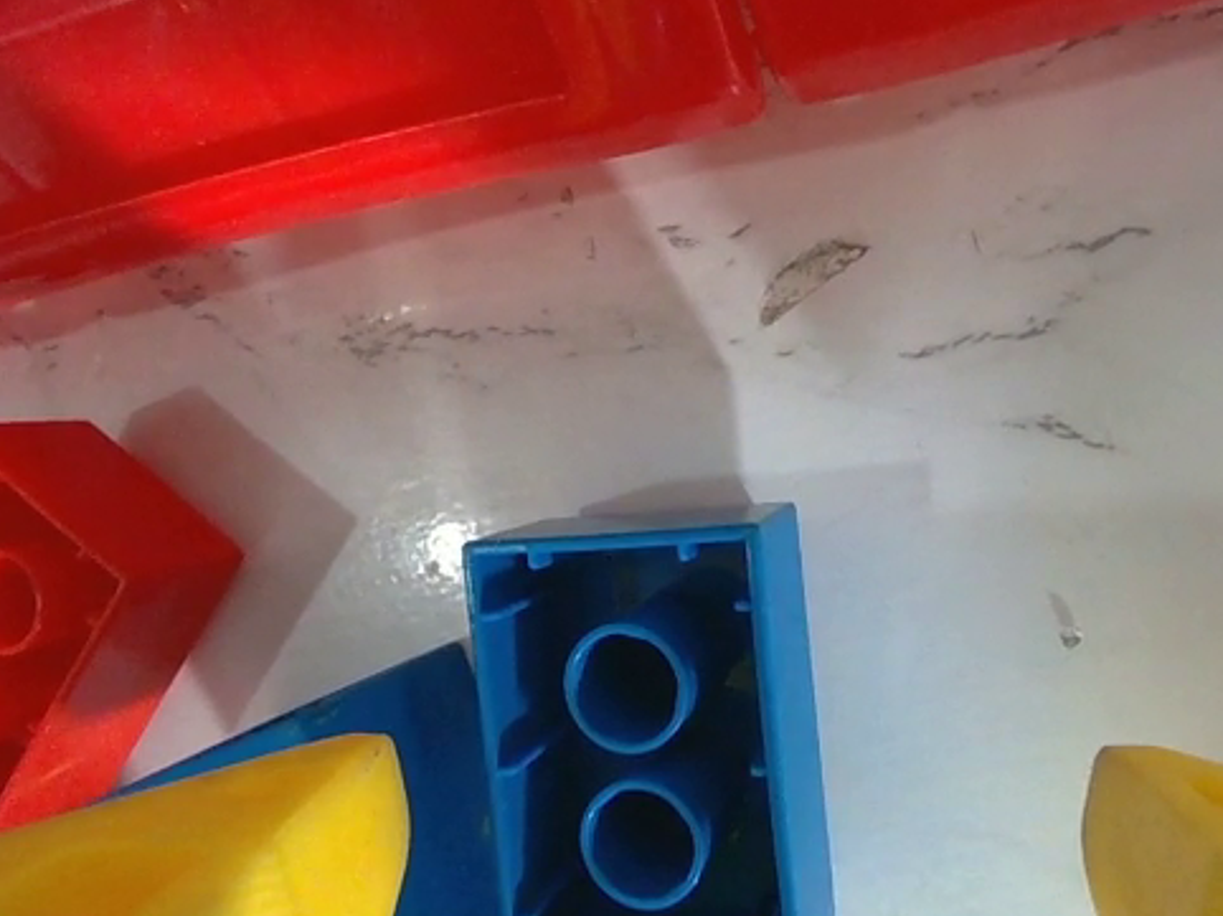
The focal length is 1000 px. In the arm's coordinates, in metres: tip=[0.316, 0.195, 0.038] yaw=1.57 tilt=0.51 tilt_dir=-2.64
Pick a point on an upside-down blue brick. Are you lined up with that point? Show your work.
Upside-down blue brick: pixel (653, 785)
Where the gripper would land: (766, 769)
Gap right in the image ≈ -0.012 m
Gap up in the image ≈ -0.003 m
Image right, in the arm's axes = (cos(yaw), sin(yaw)) = (cos(1.57), sin(1.57)) = (0.001, 1.000)
Image up, in the arm's axes = (-sin(yaw), cos(yaw)) = (-1.000, 0.001)
Move = gap right * image right + gap up * image up = -0.012 * (0.001, 1.000) + (-0.003) * (-1.000, 0.001) = (0.003, -0.012) m
Goal = tip + move = (0.316, 0.195) + (0.003, -0.012) = (0.319, 0.183) m
Length of the move = sqrt(0.003^2 + (-0.012)^2) = 0.012 m
Lined up (within 0.02 m)? 0.012 < 0.02, so yes
